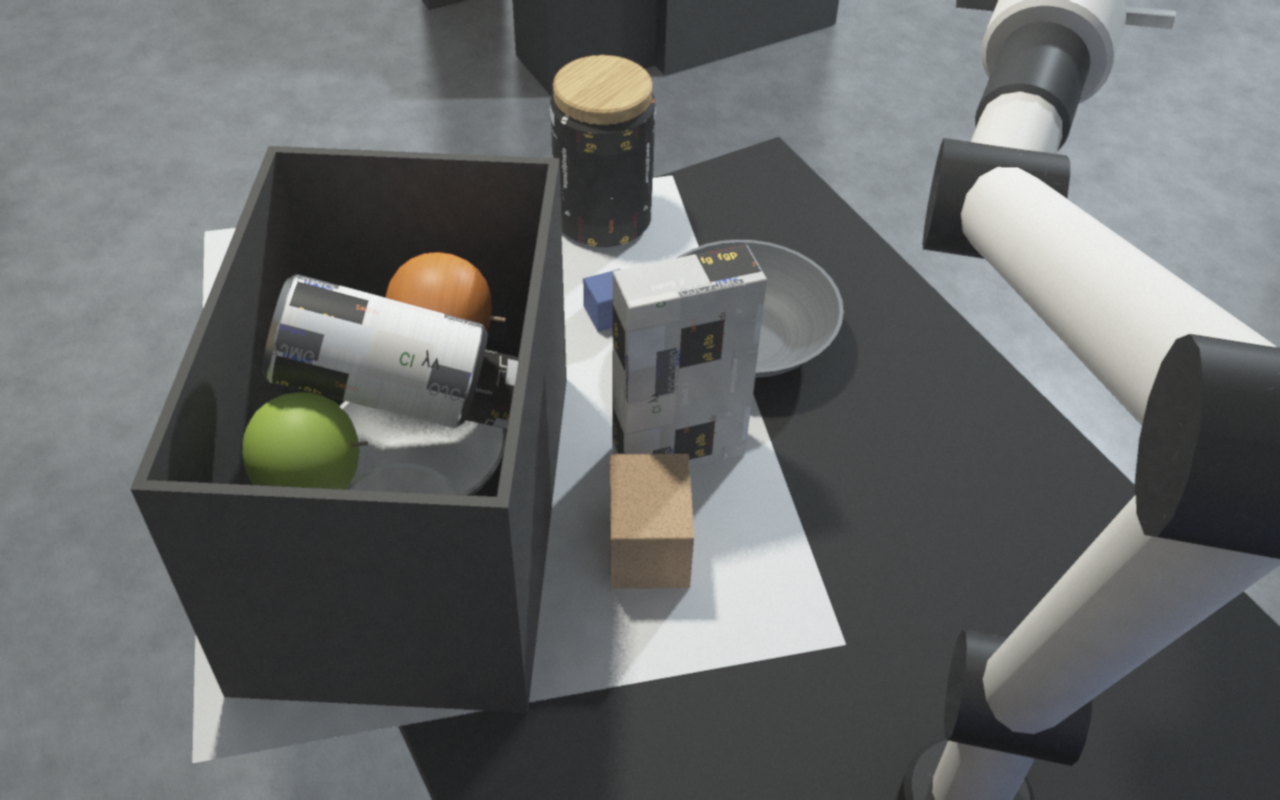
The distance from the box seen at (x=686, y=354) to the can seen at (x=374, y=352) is 23.2 cm.
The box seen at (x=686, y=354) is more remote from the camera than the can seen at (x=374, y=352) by 13.9 cm.
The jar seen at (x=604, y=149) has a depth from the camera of 105.4 cm.
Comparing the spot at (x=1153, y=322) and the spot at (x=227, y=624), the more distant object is the spot at (x=227, y=624).
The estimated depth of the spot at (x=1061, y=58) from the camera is 71.8 cm.
